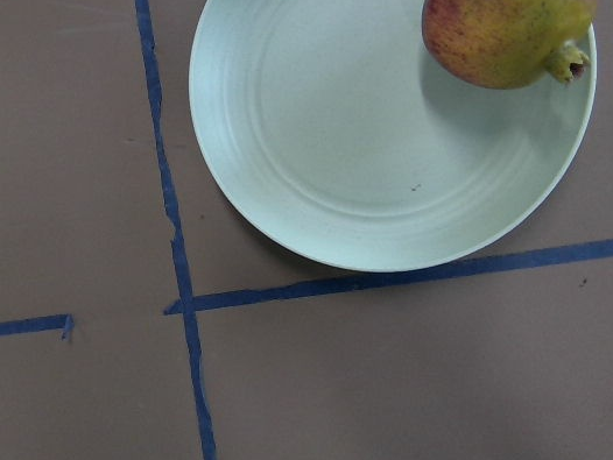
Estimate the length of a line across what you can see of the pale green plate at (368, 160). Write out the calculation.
Physical size ≈ 22.8 cm
Opposite edges: (190, 92), (593, 92)
Size in the image = 593 − 190 = 403 px
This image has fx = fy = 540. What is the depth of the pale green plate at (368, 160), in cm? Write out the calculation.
Distance = focal length × physical size ÷ size in the image = 540 × 22.8 ÷ 403 = 30.6 cm
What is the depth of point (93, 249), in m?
0.387
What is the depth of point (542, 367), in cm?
31.9
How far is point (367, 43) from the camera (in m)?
0.335
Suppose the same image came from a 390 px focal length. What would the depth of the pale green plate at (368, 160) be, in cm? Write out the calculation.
Distance = focal length × physical size ÷ size in the image = 390 × 22.8 ÷ 403 = 22.1 cm
